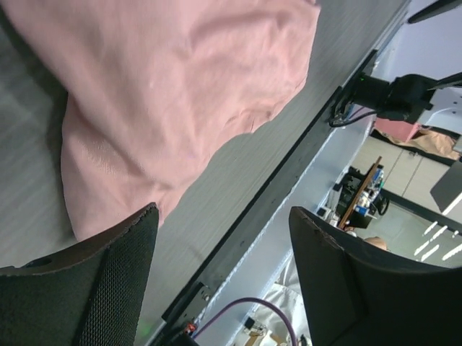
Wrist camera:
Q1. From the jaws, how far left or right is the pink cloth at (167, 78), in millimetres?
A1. Best guess: 31mm left.

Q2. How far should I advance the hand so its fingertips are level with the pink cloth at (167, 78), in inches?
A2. Roughly 2.3in.

